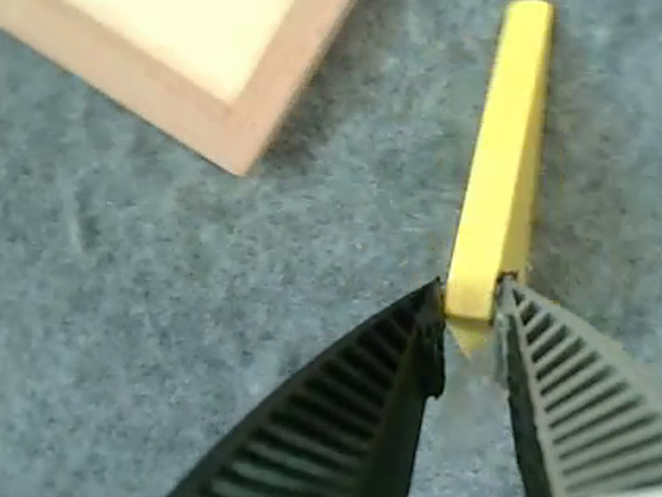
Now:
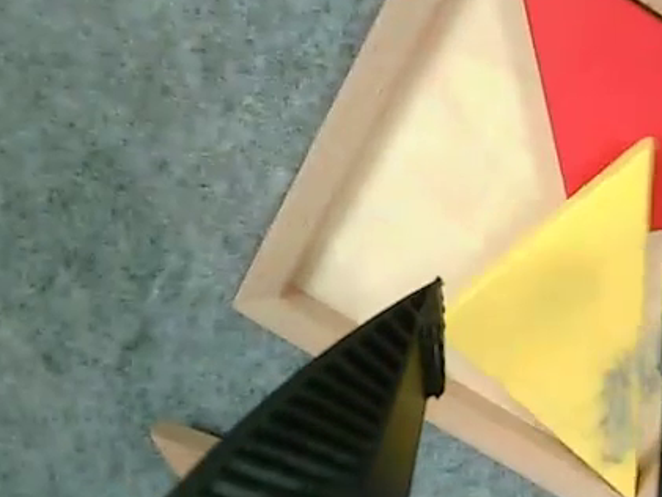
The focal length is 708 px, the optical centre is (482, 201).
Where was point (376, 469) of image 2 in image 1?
on the gripper
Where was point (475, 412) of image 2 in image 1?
[61, 21]
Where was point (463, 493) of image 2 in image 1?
[72, 140]
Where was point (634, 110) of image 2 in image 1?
out of view
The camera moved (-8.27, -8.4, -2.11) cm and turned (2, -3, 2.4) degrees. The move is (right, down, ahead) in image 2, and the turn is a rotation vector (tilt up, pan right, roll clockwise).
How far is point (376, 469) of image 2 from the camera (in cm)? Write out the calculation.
Same point in image 1: it moves with the camera, so can't triangulate
Depth ≈ 9.0 cm
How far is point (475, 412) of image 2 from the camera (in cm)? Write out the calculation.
Same point in image 1: (61, 21)
Lens distortion: small
Corrected for the turn = (61, 21) rotated by (-2, 3, -2.4) degrees = (106, 68)
Parallax in x = 106 − 475 = -369 px
Pixels from centre = 106 − 482 = -376 px
Depth = (focal length × move right − pixels from centre × move ahead) / parallax = (708 × (-8.27) − (-376) × (-2.11)) / (-369) = (-5855.16 − 793.36) / (-369) = -6648.52 / (-369) = 18.0 cm
